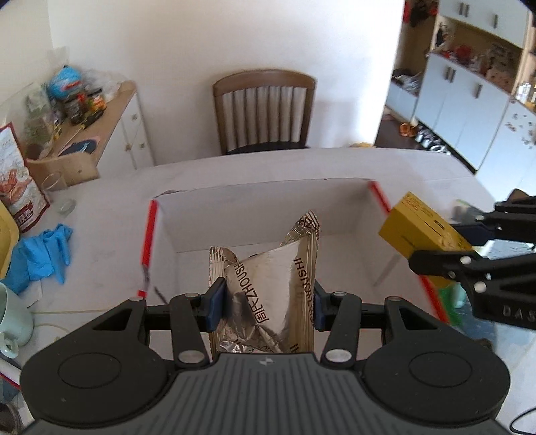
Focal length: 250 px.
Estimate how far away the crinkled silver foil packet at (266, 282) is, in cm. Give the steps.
Physical size ≈ 4.3 cm
Edges: (226, 282), (314, 282)
Size in pixels = 314 - 226 = 88 px
Depth = focal length · physical size / size in pixels = 250 · 4.3 / 88 = 12.2 cm
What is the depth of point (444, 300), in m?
0.294
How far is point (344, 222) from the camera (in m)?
0.346
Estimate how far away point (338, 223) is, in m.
0.347
